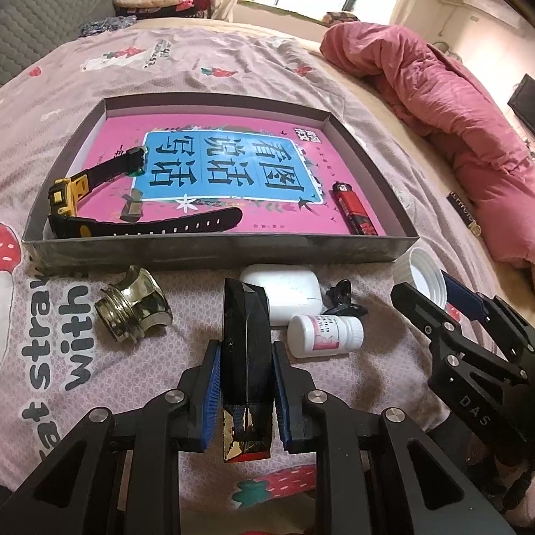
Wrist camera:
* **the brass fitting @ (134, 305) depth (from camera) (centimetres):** 11.9
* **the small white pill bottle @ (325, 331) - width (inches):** 1.0
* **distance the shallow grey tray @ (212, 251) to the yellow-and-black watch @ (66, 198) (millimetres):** 98
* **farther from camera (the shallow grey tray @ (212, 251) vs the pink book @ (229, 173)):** pink book
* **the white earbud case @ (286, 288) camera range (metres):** 0.163
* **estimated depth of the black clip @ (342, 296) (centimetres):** 17.4
